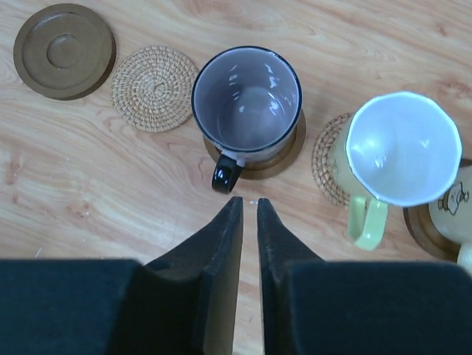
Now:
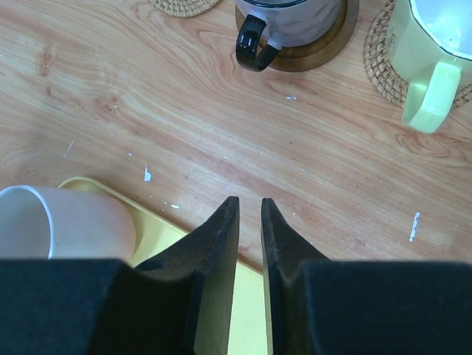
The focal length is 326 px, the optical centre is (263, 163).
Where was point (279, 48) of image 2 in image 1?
[243, 164]
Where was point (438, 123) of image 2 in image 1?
[375, 245]
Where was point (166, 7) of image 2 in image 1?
[138, 123]
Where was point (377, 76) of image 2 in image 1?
[324, 183]
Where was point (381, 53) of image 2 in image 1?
[325, 165]
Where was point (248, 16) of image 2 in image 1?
[222, 156]
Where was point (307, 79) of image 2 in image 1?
[266, 186]
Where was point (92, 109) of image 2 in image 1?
[63, 216]
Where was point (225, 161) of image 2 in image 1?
hidden
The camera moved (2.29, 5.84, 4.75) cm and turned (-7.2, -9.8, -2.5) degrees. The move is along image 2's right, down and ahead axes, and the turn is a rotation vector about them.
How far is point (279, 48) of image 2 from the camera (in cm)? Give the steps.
Match in image 1: (243, 164)
Lens distortion: small
Without the rotation = (243, 164) rotated by (7.2, 9.8, 2.5) degrees = (300, 123)
Parallax in y = 123 - 48 = 75 px
Pixels from centre = 123 - 163 = -40 px
Depth = (focal length × move down - pixels from centre × move ahead) / parallax = (326 × 5.84 - (-40) × 4.75) / 75 = (1903.84 - (-190)) / 75 = 2093.84 / 75 = 27.9 cm
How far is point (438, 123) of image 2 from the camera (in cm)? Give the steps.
Match in image 1: (375, 245)
Lens distortion: small
Without the rotation = (375, 245) rotated by (7.2, 9.8, 2.5) degrees = (435, 213)
Parallax in y = 213 - 123 = 90 px
Pixels from centre = 213 - 163 = 50 px
Depth = (focal length × move down - pixels from centre × move ahead) / parallax = (326 × 5.84 - 50 × 4.75) / 90 = (1903.84 - 237.5) / 90 = 1666.34 / 90 = 18.5 cm
